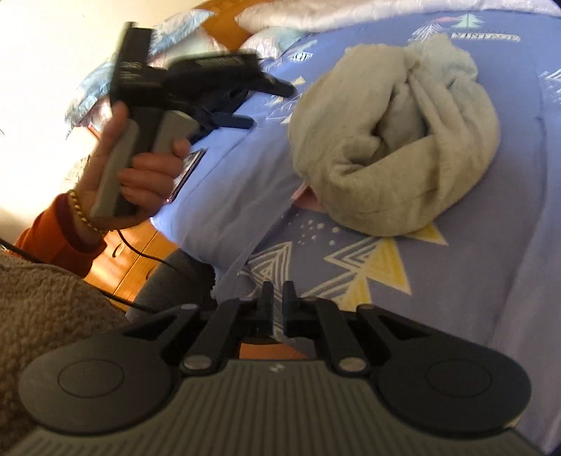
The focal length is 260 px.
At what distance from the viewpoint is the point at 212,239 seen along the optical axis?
1.047ft

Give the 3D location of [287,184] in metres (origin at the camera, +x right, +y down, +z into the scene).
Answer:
(0.014, -0.047, 0.296)

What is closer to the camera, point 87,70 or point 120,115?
point 120,115

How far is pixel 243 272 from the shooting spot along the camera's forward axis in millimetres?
250

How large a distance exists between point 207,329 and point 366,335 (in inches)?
1.97

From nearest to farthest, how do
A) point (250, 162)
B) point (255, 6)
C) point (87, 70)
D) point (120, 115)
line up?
point (120, 115), point (250, 162), point (87, 70), point (255, 6)

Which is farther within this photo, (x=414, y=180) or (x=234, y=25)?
(x=234, y=25)

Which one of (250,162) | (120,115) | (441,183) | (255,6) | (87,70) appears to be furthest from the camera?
(255,6)

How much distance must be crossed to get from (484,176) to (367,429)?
22.2 cm

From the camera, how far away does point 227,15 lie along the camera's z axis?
107.7 cm

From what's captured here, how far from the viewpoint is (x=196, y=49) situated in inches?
32.10

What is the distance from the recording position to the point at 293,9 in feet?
2.942

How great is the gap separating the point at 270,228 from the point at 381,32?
0.642 m

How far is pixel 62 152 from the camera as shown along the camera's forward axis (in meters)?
0.848

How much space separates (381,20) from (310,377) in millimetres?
926

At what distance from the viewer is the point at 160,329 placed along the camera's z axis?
7.6cm

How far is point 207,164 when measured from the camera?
18.64 inches

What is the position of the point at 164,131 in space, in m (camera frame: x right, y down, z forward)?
(-0.098, -0.083, 0.207)

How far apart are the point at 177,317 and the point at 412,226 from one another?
16.4 centimetres

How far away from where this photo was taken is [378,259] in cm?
18.4

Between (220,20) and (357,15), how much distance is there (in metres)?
0.780

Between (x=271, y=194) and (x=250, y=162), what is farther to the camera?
(x=250, y=162)

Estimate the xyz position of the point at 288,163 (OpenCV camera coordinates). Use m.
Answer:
(0.016, -0.079, 0.328)
